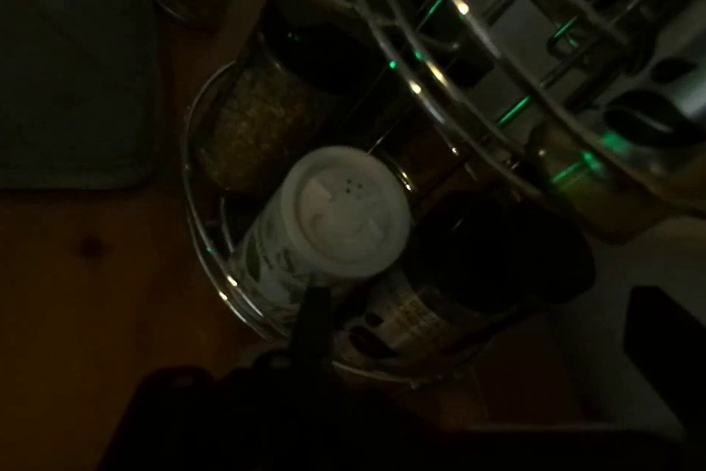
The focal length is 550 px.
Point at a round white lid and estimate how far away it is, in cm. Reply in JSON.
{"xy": [347, 219], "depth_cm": 17.4}
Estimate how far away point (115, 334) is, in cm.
20.8
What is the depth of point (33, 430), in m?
0.18
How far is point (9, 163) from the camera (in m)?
0.21
